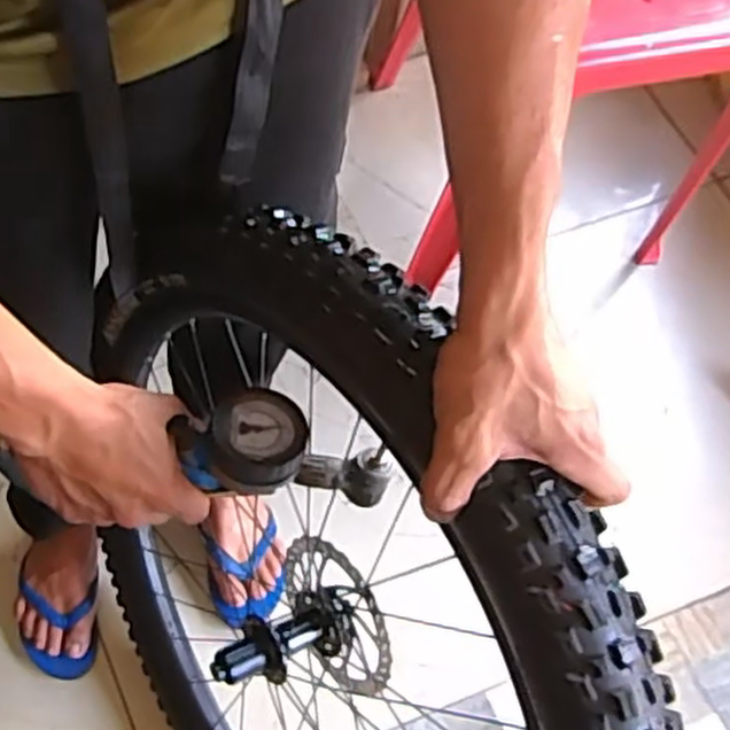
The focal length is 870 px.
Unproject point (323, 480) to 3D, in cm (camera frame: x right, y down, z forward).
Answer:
(-3.0, 7.8, 57.5)

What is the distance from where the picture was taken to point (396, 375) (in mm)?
498

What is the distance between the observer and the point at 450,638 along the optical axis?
1.15m

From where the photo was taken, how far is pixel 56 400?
18.75 inches

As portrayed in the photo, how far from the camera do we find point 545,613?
45.2 cm

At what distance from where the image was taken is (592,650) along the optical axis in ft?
1.48

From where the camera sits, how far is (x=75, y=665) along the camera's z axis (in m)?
1.03

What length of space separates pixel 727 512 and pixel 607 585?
956mm

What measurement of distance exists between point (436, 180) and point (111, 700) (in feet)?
3.06

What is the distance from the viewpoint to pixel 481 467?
0.45m

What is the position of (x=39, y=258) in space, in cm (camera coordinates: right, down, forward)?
(-24.1, -7.7, 62.9)

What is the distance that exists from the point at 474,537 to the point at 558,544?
42 millimetres

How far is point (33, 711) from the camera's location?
986 millimetres

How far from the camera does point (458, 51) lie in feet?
1.40

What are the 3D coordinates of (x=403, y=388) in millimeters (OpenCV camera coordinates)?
(17, 16, 496)

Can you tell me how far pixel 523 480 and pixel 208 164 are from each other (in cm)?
33.7

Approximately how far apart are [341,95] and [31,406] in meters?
0.32
